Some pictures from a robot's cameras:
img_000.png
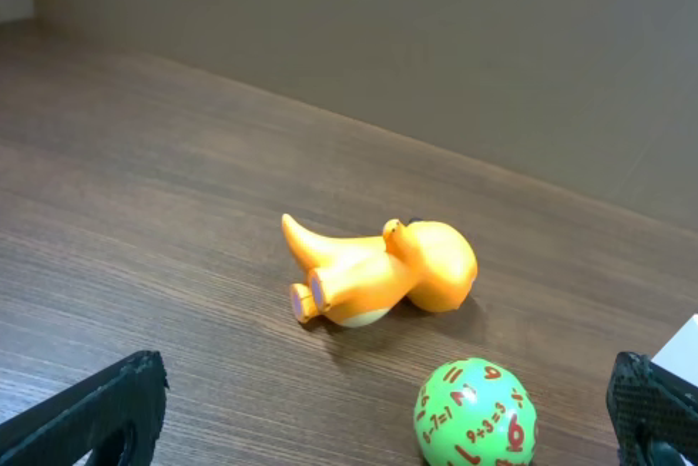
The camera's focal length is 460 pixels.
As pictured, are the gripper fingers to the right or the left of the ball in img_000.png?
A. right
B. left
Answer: B
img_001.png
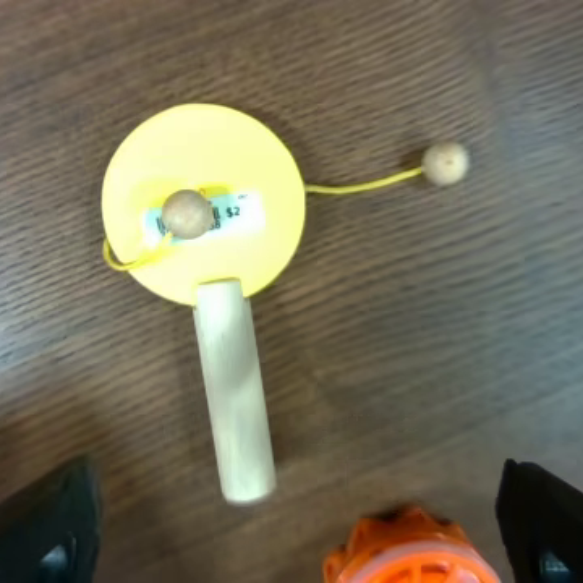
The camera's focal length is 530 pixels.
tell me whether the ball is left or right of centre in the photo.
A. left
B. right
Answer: A
